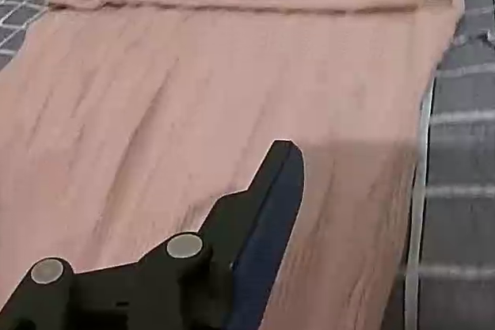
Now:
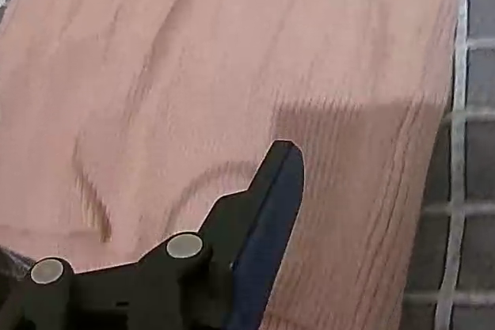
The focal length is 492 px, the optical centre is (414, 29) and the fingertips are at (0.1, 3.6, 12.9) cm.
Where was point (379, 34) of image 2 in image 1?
[342, 177]
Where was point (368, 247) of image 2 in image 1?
out of view
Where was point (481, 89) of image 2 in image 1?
[436, 246]
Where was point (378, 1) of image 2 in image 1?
[341, 134]
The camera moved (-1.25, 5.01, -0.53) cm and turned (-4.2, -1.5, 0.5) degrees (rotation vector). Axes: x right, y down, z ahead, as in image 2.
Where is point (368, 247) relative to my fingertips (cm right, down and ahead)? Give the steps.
In image 1: out of view, so can't triangulate
Estimated depth ~ 15.3 cm
Right of the camera ~ -1.5 cm
Down from the camera ~ 7.3 cm
From the fingertips = (right, down, depth) - fingertips = (-1.5, 7.3, 15.3) - (0.1, 3.6, 12.9) = (-1.6, 3.7, 2.4) cm
Between the fingers? no
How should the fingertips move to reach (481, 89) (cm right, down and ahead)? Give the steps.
In image 1: (436, 246)
Lens distortion: too large to triangulate
Estimated depth ~ 20.4 cm
Right of the camera = (x - centre x) * depth / focal length = (481 - 414) * 20.4 / 492 = 2.8 cm
Down from the camera = (y - centre y) * depth / focal length = (89 - 29) * 20.4 / 492 = 2.5 cm
From the fingertips = (right, down, depth) - fingertips = (2.8, 2.5, 20.4) - (0.1, 3.6, 12.9) = (2.7, -1.1, 7.5) cm
Between the fingers? no
